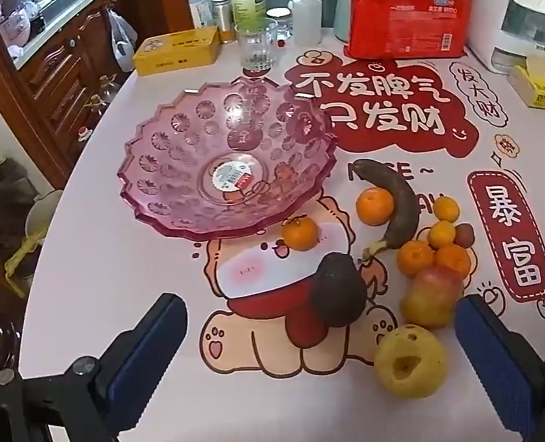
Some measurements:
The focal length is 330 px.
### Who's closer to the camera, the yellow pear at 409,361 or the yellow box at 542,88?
yellow pear

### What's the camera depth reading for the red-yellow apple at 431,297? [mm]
271

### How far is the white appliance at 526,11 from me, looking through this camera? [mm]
403

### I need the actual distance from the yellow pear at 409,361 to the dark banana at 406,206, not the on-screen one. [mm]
184

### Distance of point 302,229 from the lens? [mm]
355

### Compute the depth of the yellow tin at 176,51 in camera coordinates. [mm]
593

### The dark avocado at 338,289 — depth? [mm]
296

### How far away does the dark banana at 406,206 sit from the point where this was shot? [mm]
361

